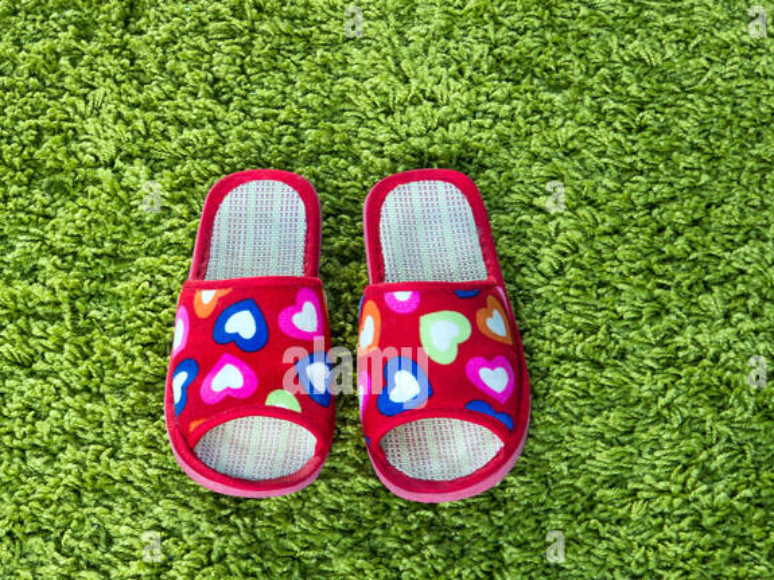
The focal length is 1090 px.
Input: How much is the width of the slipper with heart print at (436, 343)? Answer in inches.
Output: Probably around 4.7 inches.
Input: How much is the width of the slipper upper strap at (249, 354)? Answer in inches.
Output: Probably around 4.8 inches.
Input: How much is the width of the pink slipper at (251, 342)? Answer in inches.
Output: Probably around 4.4 inches.
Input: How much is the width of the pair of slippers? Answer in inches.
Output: Probably around 10.1 inches.
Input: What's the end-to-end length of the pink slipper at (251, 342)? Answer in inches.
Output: Estimated 9.4 inches.
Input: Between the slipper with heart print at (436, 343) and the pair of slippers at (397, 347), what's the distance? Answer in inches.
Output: Approximately 1.1 inches.
